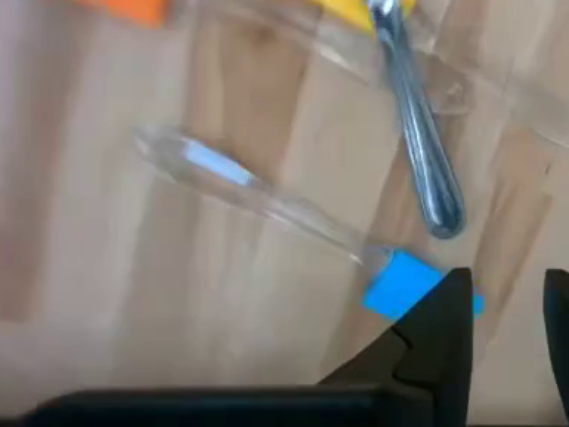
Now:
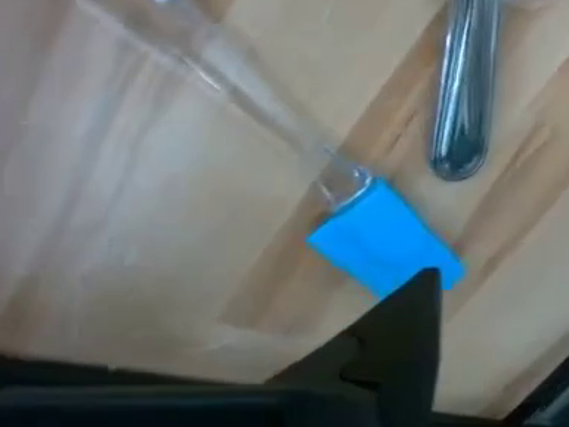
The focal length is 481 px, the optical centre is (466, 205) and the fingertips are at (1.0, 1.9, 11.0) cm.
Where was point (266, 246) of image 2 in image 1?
[337, 315]
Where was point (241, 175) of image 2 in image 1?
[311, 272]
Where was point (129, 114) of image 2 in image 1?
[240, 251]
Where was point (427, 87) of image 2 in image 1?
[411, 183]
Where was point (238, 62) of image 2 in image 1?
[293, 204]
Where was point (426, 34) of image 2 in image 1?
[397, 152]
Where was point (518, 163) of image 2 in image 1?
[495, 213]
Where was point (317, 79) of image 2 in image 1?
[342, 201]
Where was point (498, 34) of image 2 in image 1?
[444, 136]
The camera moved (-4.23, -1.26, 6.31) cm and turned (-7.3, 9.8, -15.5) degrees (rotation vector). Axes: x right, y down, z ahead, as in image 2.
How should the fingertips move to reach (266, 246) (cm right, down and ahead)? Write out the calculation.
In image 1: (337, 315)
Lens distortion: small
Without the rotation = (337, 315) rotated by (7.3, -9.8, 15.5) degrees = (229, 206)
Shift in y = 206 - 246 = -40 px
Pixels from centre = 206 - 205 = 1 px
Depth = (focal length * move down - pixels from centre * move ahead) / shift = (481 * (-1.26) - 1 * 6.31) / (-40) = (-606.06 - 6.31) / (-40) = -612.37 / (-40) = 15.3 cm
Right of the camera = (x - centre x) * depth / focal length = (266 - 466) * 15.3 / 481 = -6.4 cm
Down from the camera = (y - centre y) * depth / focal length = (246 - 205) * 15.3 / 481 = 1.3 cm
From the fingertips = (right, down, depth) - fingertips = (-6.4, 1.3, 15.3) - (1.0, 1.9, 11.0) = (-7.4, -0.6, 4.3) cm
Between the fingers? no
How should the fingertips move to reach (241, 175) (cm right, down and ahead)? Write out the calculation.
In image 1: (311, 272)
Lens distortion: small
Without the rotation = (311, 272) rotated by (7.3, -9.8, 15.5) degrees = (211, 155)
Shift in x = 211 - 241 = -30 px
Pixels from centre = 211 - 466 = -255 px
Depth = (focal length * move right - pixels from centre * move ahead) / shift = (481 * (-4.23) - (-255) * 6.31) / (-30) = (-2034.63 - (-1609.05)) / (-30) = -425.58 / (-30) = 14.2 cm
Right of the camera = (x - centre x) * depth / focal length = (241 - 466) * 14.2 / 481 = -6.6 cm
Down from the camera = (y - centre y) * depth / focal length = (175 - 205) * 14.2 / 481 = -0.9 cm
From the fingertips = (right, down, depth) - fingertips = (-6.6, -0.9, 14.2) - (1.0, 1.9, 11.0) = (-7.6, -2.8, 3.2) cm
Between the fingers? no
